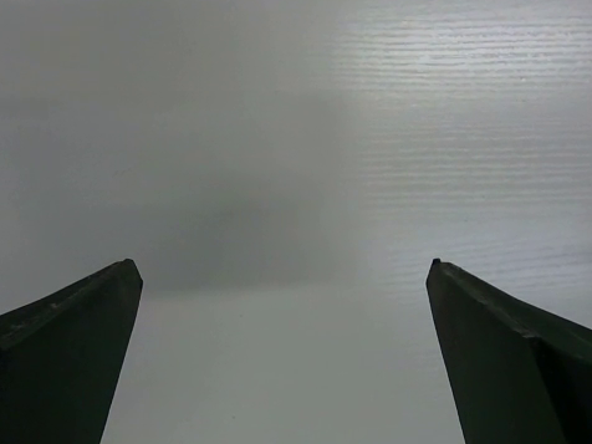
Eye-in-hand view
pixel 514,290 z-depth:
27.1 cm
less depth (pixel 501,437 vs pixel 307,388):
pixel 501,437
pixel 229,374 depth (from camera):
28.6 cm
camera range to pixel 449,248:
26.1 cm
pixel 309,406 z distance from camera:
29.4 cm
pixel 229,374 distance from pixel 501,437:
21.2 cm
